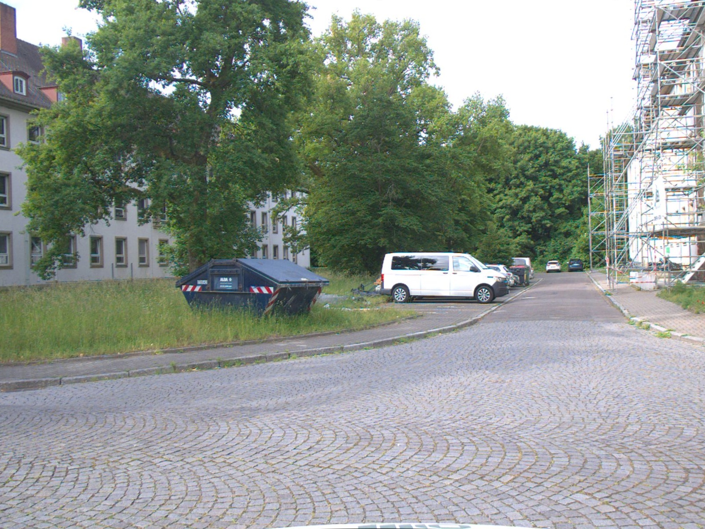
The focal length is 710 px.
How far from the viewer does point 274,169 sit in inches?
1347

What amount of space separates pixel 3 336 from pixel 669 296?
788 inches

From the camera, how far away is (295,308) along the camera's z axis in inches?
664

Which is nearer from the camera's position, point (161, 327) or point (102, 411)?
point (102, 411)

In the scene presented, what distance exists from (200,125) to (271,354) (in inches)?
1014

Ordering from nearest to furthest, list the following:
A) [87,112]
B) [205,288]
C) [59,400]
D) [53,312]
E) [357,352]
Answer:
[59,400]
[357,352]
[53,312]
[205,288]
[87,112]

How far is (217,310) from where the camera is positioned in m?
15.8

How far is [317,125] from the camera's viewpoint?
154 feet

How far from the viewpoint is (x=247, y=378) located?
10072mm

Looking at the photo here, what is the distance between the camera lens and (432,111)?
180 ft

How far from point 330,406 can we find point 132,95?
26.6 metres

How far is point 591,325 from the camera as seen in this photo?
1694cm

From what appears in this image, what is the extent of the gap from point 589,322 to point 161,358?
34.1 ft

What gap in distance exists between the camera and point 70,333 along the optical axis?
46.5 ft

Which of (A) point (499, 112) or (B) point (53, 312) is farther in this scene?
(A) point (499, 112)

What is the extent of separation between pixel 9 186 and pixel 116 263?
37.5 ft

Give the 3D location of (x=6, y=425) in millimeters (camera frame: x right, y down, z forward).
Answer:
(-3540, 1567, 7416)

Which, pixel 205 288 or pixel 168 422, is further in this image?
pixel 205 288

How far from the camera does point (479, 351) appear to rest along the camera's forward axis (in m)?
12.3

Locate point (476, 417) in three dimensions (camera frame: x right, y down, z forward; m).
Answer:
(1.20, 1.41, 6.86)

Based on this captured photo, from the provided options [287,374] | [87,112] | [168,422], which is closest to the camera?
[168,422]

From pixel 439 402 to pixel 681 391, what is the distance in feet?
9.38

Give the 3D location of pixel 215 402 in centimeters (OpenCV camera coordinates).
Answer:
(-161, 155, 846)
